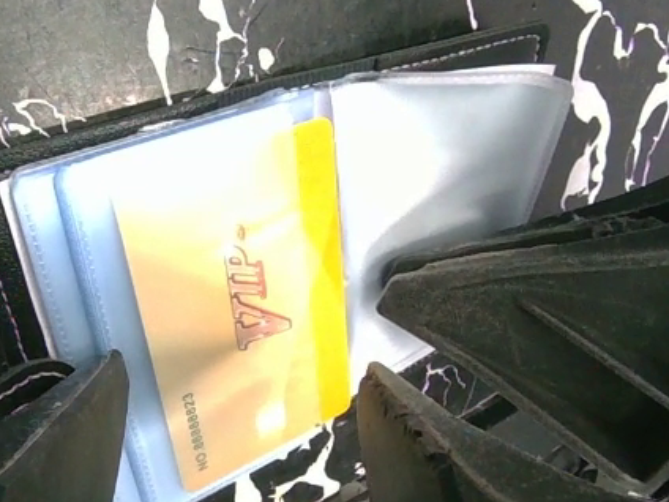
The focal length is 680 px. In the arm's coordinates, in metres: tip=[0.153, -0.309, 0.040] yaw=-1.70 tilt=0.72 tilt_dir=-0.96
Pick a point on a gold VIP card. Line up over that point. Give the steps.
Gold VIP card: at (232, 236)
Spot straight below the gripper: (204, 349)
Offset right in the picture ~ 0.009 m
Offset up in the picture ~ 0.026 m
Picture right, in the arm's axes = (cos(yaw), sin(yaw)) = (cos(-1.70), sin(-1.70)) = (-0.129, -0.992)
Picture up, in the arm's axes = (-sin(yaw), cos(yaw)) = (0.992, -0.129)
Move = offset right * picture right + offset up * picture up = 0.009 * (-0.129, -0.992) + 0.026 * (0.992, -0.129) = (0.025, -0.012) m
Target = tip + move = (0.153, -0.309) + (0.025, -0.012) = (0.178, -0.321) m
Distance to move = sqrt(0.025**2 + (-0.012)**2) = 0.028 m
Lined up before the move (within 0.02 m)? 0.028 >= 0.02, so no
